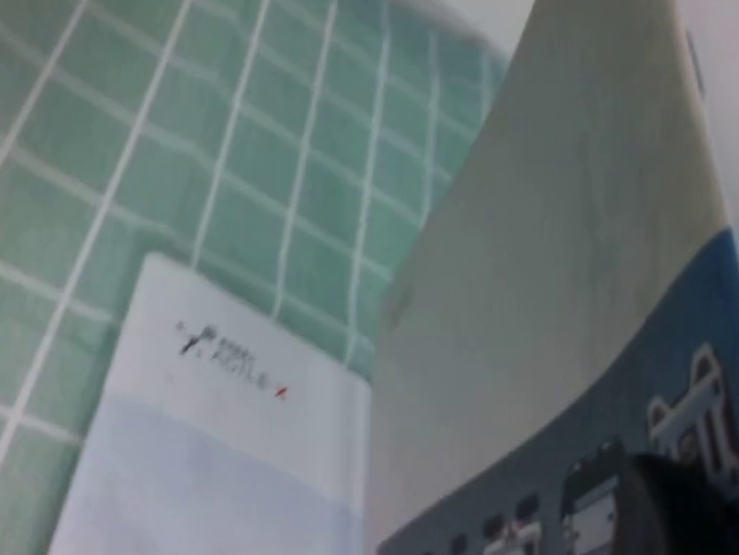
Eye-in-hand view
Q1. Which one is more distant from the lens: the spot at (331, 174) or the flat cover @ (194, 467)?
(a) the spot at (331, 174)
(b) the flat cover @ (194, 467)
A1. a

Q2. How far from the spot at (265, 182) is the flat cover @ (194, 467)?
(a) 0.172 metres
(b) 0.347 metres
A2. a

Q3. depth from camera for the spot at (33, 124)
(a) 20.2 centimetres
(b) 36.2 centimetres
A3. b

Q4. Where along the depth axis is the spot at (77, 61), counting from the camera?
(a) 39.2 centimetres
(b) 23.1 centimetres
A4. a

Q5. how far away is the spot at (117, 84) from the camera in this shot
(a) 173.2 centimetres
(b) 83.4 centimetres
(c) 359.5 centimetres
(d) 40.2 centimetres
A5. d

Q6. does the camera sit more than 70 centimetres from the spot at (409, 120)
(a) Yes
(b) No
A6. b

